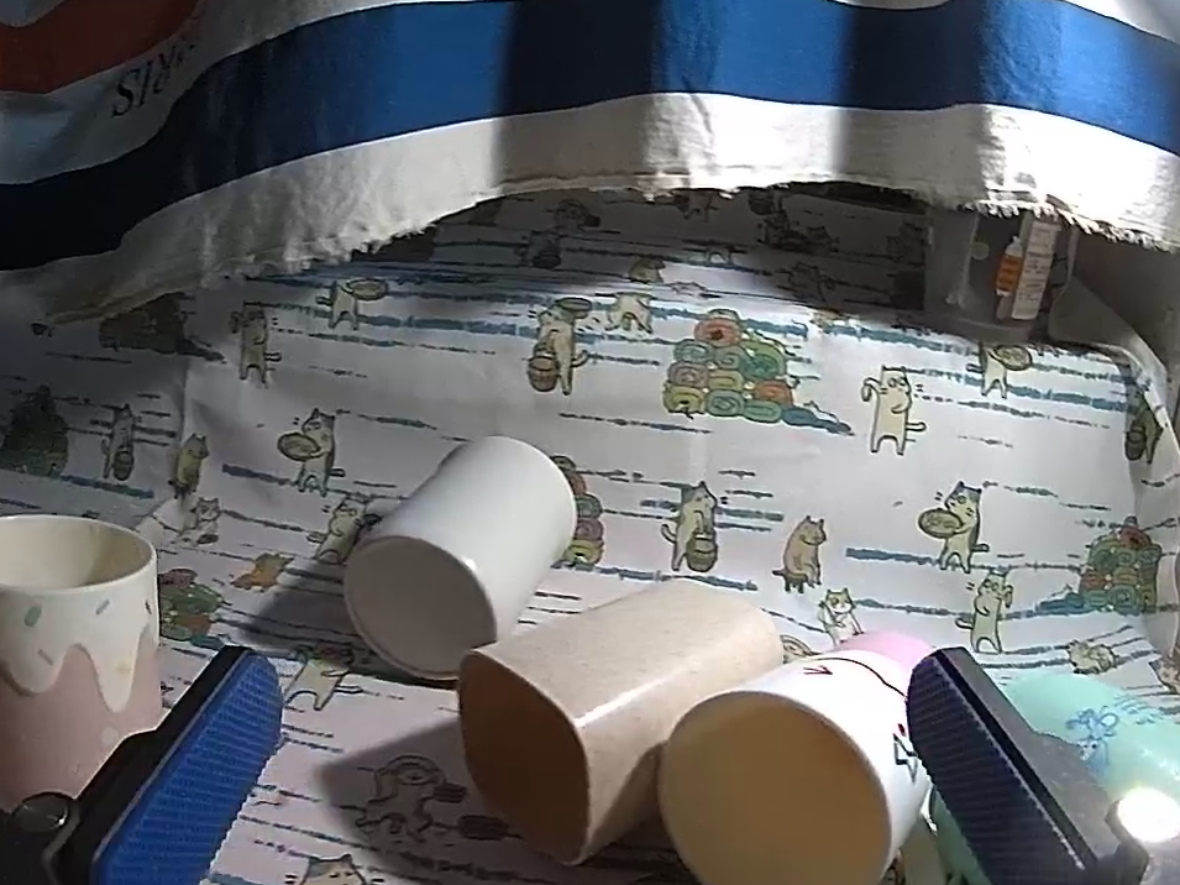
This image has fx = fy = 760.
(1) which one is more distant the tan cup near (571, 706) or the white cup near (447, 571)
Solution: The white cup.
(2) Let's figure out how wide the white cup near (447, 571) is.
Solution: ~70 millimetres.
